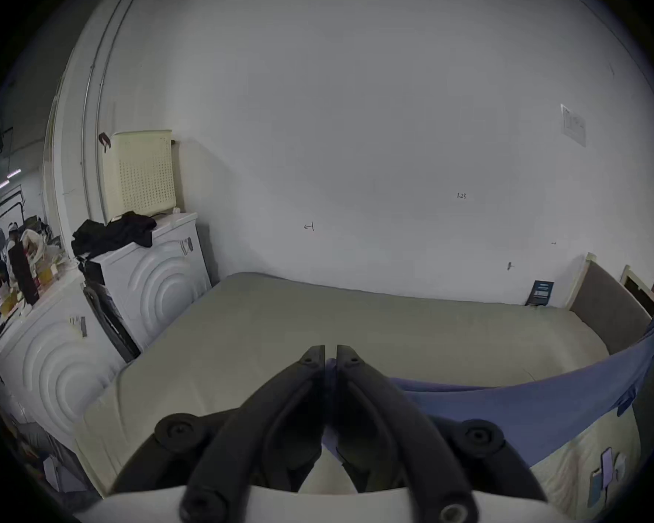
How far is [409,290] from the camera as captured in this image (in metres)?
0.935

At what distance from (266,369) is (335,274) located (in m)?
0.565

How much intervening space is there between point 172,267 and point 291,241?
1.928 ft

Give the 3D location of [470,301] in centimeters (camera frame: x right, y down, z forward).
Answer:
(71.0, 19.9, 86.7)

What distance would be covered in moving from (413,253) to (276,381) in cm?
88.1

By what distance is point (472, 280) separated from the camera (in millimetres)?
828

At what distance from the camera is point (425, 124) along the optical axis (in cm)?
62.7

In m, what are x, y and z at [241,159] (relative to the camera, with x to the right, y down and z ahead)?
(-0.408, -0.483, 0.867)

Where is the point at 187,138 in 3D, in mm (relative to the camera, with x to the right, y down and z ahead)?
(-784, -690, 872)

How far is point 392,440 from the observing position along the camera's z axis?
0.148 ft

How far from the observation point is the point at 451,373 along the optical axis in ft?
1.629

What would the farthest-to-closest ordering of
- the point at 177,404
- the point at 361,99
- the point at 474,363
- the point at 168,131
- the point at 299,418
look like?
the point at 168,131
the point at 361,99
the point at 474,363
the point at 177,404
the point at 299,418

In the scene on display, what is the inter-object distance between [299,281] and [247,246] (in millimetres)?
343

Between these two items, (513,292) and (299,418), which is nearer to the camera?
(299,418)

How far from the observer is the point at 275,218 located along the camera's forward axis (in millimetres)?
954

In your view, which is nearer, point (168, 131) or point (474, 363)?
point (474, 363)

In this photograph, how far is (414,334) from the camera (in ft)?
2.193

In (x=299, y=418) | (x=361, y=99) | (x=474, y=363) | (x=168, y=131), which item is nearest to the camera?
(x=299, y=418)

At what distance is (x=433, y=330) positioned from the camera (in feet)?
2.211

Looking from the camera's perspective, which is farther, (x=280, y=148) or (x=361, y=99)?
(x=280, y=148)

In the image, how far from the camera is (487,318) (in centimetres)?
69.5

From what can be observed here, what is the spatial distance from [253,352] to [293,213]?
23.87 inches

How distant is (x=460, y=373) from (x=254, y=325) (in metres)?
0.712
